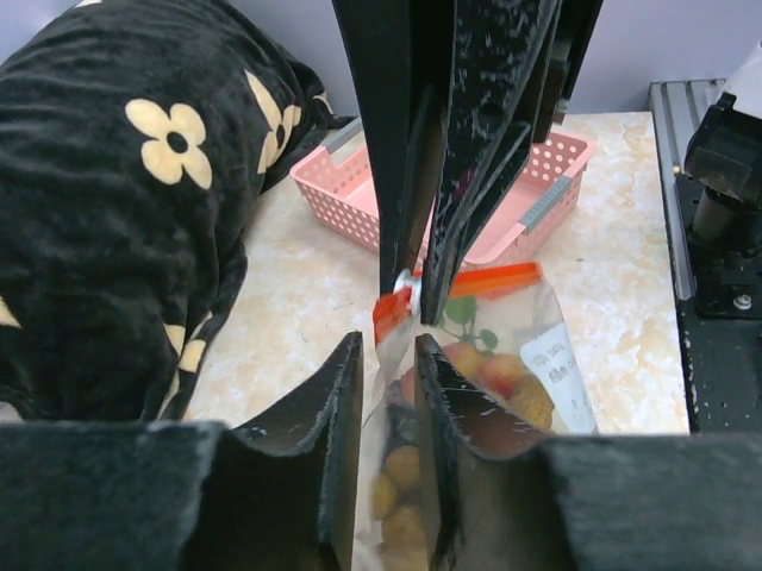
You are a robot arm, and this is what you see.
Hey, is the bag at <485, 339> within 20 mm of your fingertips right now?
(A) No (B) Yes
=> (A)
